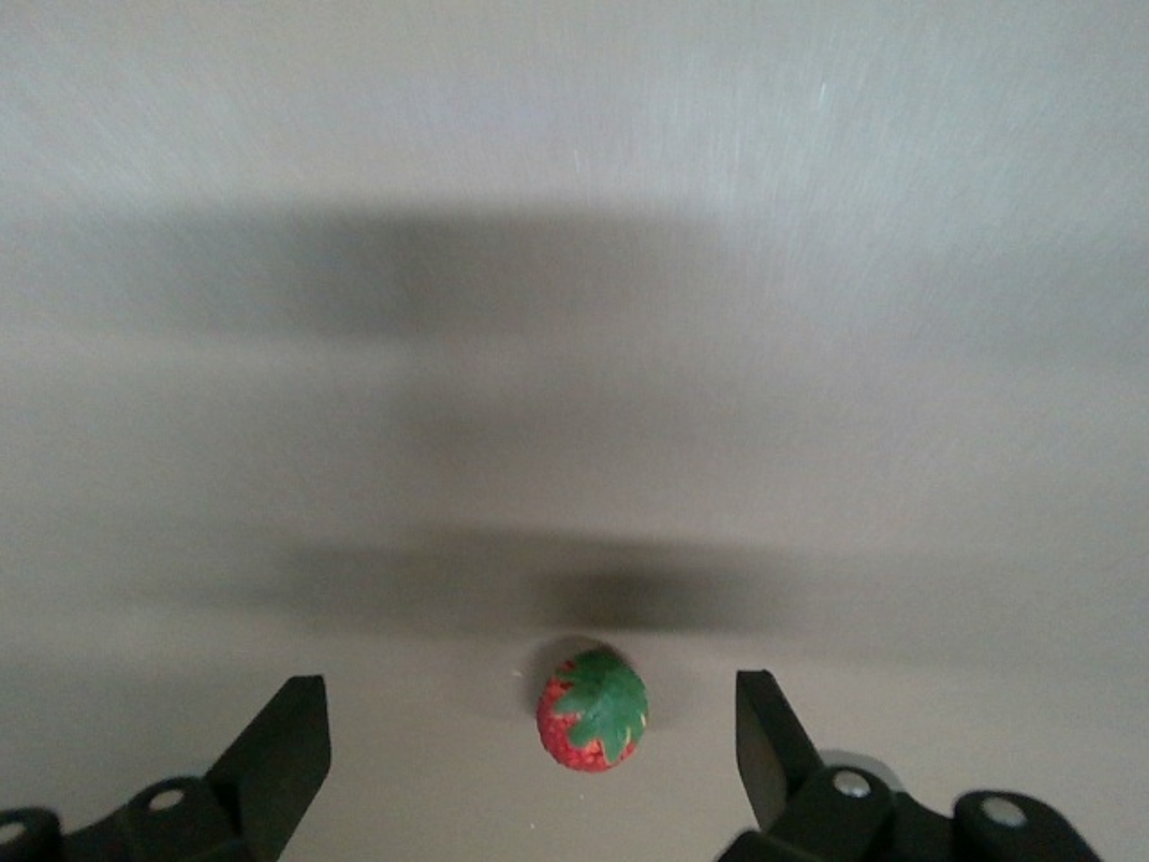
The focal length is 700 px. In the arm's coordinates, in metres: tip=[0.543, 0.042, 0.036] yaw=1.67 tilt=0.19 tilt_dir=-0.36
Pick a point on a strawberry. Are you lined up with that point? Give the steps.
Strawberry: at (593, 704)
Where the gripper would land: (552, 600)
Gap right in the image ≈ 0.013 m
Gap up in the image ≈ -0.019 m
Image right, in the arm's axes = (cos(yaw), sin(yaw)) = (cos(1.67), sin(1.67)) = (-0.099, 0.995)
Image up, in the arm's axes = (-sin(yaw), cos(yaw)) = (-0.995, -0.099)
Move = gap right × image right + gap up × image up = 0.013 × (-0.099, 0.995) + (-0.019) × (-0.995, -0.099) = (0.018, 0.015) m
New position = tip + move = (0.543, 0.042) + (0.018, 0.015) = (0.561, 0.057) m
Length of the move = √(0.018² + 0.015²) = 0.023 m
Lined up (within 0.02 m)? 0.023 ≥ 0.02, so no
